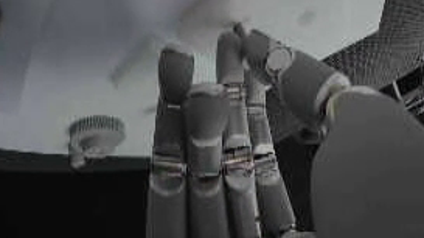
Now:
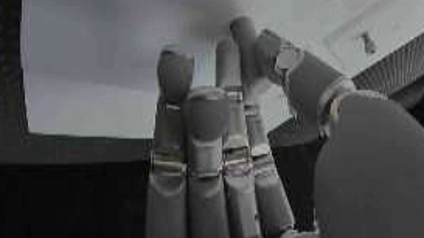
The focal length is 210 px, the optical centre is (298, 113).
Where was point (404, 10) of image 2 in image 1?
out of view
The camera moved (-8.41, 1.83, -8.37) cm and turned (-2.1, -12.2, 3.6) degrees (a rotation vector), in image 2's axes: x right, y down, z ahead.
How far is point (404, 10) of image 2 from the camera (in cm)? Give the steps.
Same point in image 1: out of view, so can't triangulate
Estimated depth ~ 21.3 cm
